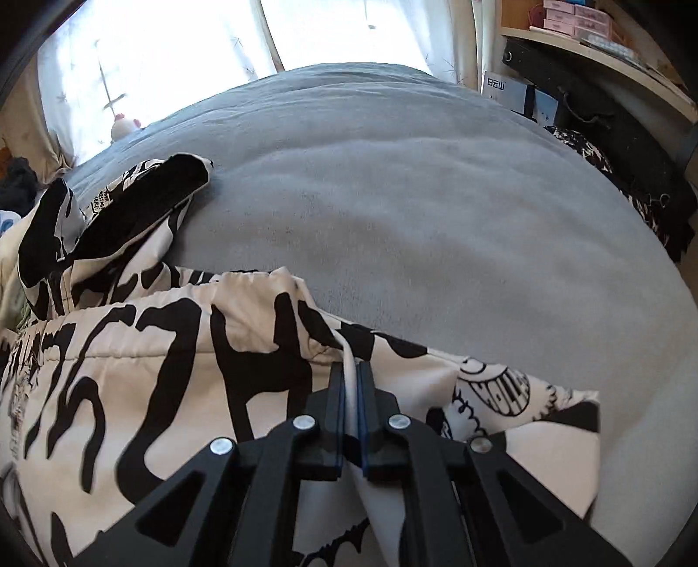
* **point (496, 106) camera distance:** 37 centimeters
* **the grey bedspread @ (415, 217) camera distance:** 18 centimeters
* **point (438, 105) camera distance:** 34 centimeters
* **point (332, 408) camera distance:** 8 centimeters
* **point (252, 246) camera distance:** 17 centimeters
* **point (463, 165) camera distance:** 22 centimeters
